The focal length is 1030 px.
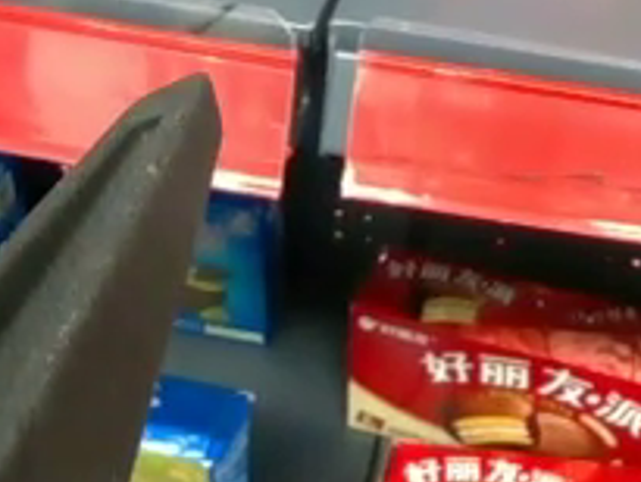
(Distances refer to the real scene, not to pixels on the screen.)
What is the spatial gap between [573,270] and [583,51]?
1.309 ft

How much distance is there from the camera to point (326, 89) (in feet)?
0.929

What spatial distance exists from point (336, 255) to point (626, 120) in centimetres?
49.2

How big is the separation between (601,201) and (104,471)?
209 millimetres

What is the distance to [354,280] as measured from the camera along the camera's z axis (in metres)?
0.748

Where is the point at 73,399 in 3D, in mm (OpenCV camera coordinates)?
(-19, 13, 93)

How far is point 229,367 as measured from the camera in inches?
27.89

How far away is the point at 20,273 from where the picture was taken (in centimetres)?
9.8

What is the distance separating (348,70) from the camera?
280 mm

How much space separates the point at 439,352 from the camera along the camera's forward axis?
61.3 centimetres

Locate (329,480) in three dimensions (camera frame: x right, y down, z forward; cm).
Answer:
(1.0, 14.4, 65.9)

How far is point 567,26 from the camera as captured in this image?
0.286 meters

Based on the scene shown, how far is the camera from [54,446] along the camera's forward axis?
3.53 inches

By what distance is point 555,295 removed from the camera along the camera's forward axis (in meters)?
0.622

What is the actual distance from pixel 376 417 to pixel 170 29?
1.359 ft

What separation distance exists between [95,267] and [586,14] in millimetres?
227

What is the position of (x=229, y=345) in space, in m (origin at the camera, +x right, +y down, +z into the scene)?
(-0.055, 0.067, 0.722)
